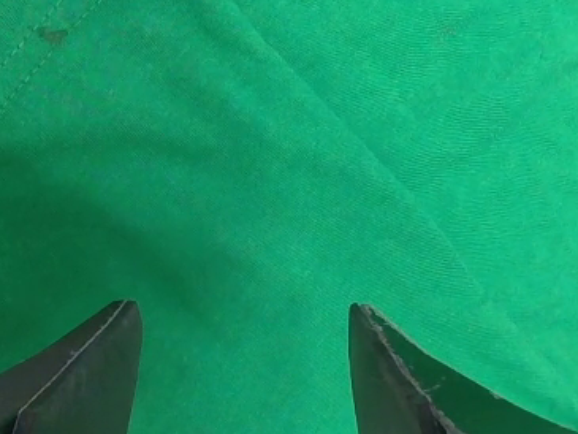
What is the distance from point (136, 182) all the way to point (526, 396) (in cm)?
19.2

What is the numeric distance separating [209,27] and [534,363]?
0.634 ft

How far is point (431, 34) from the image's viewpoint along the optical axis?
20.3 centimetres

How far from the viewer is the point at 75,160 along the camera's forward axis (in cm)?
15.3

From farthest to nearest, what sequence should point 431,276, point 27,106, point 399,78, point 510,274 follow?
point 510,274
point 431,276
point 399,78
point 27,106

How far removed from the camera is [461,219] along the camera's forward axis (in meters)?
0.225

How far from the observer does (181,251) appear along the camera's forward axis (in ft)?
0.564

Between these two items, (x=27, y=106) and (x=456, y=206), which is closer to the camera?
(x=27, y=106)

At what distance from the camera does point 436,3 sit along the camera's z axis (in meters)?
0.201

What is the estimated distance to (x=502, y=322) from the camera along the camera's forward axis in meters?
0.246

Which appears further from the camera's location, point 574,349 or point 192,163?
point 574,349

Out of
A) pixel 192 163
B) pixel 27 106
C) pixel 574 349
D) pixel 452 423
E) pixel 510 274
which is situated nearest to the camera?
pixel 452 423

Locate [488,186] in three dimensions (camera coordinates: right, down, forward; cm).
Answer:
(7.3, -1.1, 22.9)

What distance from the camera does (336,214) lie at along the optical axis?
197mm

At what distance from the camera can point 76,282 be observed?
0.519ft

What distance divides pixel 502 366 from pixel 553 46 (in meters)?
0.126

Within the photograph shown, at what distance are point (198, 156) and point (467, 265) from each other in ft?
0.379

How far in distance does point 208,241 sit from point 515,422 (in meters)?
0.111

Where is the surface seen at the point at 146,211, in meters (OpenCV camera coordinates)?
(-0.038, -0.002, 0.165)

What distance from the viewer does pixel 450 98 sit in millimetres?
212

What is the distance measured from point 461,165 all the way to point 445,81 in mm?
31

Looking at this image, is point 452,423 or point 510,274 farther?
point 510,274

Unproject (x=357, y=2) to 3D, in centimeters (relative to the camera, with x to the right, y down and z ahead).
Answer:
(2.0, -6.5, 18.6)
